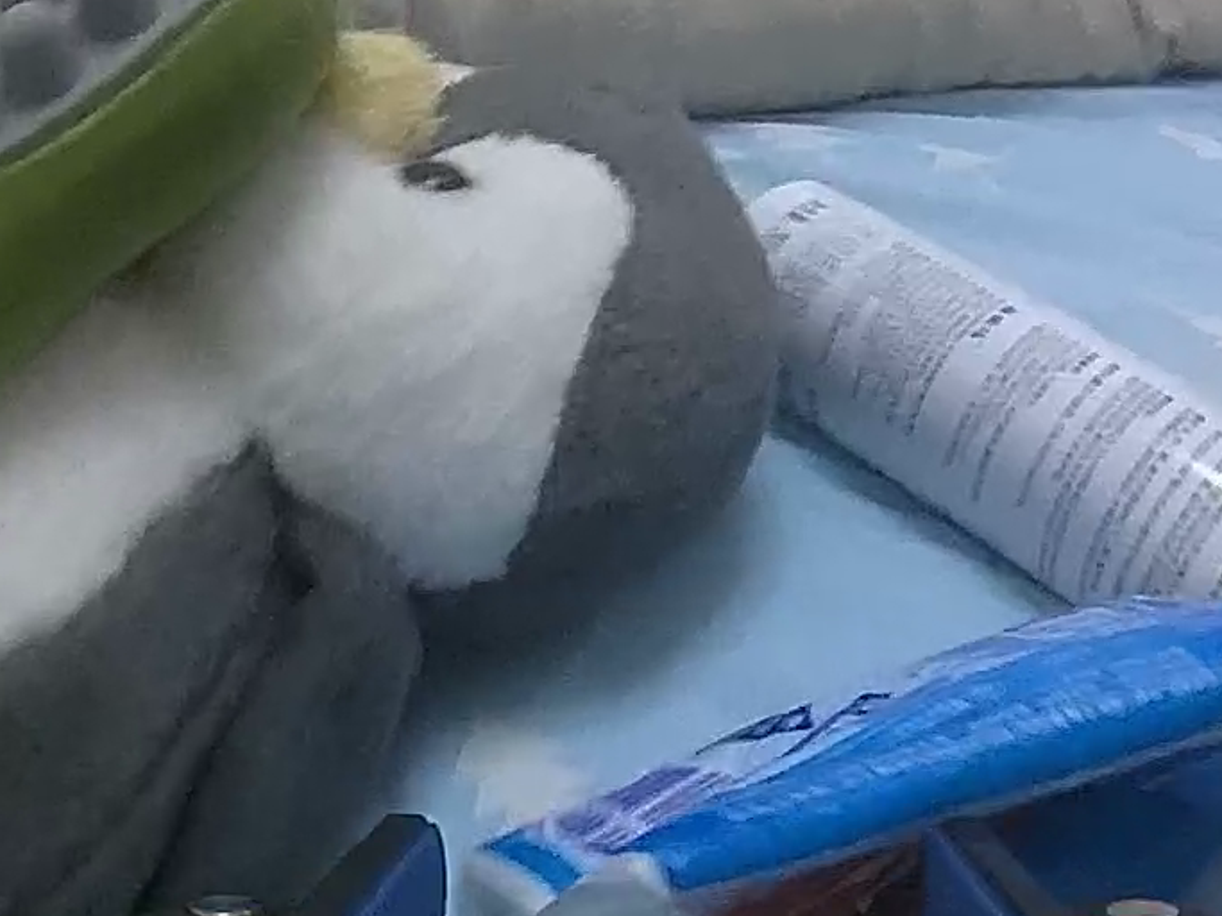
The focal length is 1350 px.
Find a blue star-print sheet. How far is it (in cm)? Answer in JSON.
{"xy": [1047, 197], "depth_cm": 48.8}
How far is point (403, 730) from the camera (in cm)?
26.2
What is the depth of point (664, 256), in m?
0.260
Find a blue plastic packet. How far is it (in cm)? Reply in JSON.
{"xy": [922, 737], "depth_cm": 18.1}
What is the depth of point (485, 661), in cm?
27.9
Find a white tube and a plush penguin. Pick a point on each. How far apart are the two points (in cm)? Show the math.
White tube: pixel (1081, 412), depth: about 29.7 cm
Plush penguin: pixel (260, 487), depth: about 22.1 cm
Difference across the image: about 16.3 cm
Depth difference = 29.7 - 22.1 = 7.6 cm
Total distance = sqrt(difference across the image^2 + depth difference^2) = sqrt(16.3^2 + 7.6^2) = 18.0 cm
